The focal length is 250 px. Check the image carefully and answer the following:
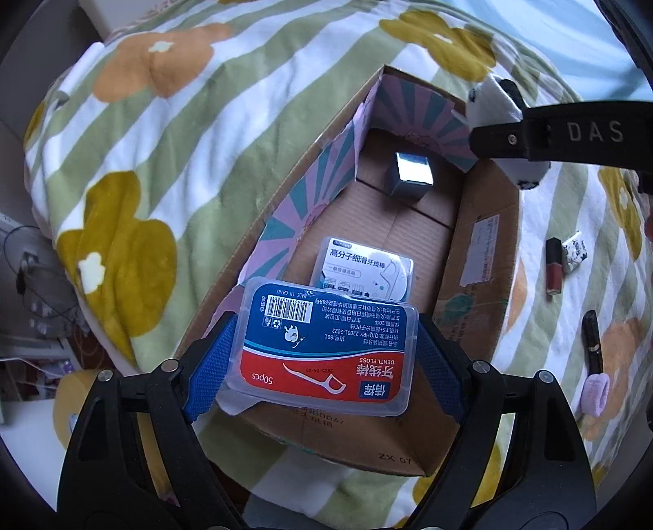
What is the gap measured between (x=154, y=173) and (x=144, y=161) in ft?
0.100

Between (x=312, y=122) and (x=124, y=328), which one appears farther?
(x=312, y=122)

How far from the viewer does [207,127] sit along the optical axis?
0.861 ft

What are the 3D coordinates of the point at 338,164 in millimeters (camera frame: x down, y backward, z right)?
(-77, -204, 9)

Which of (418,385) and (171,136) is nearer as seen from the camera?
(418,385)

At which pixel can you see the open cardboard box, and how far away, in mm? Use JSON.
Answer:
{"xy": [485, 261], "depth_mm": 175}

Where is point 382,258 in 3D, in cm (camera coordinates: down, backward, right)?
(0.3, -21.2, 4.7)

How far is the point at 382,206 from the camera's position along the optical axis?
10.21 inches

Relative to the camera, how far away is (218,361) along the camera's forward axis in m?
0.085

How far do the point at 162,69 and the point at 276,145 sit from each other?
0.250 m

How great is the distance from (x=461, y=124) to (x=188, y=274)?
325mm

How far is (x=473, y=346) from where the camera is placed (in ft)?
0.475

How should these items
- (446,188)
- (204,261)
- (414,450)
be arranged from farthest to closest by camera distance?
(446,188), (204,261), (414,450)

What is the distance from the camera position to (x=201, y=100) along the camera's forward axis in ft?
0.861

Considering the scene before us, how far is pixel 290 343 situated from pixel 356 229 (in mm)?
168

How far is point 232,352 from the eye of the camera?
0.097 m

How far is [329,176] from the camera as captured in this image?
206mm

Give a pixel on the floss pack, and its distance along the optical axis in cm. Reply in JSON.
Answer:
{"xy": [363, 268], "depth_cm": 20.7}

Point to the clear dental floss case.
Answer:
(326,347)

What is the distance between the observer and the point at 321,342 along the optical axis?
0.099 metres
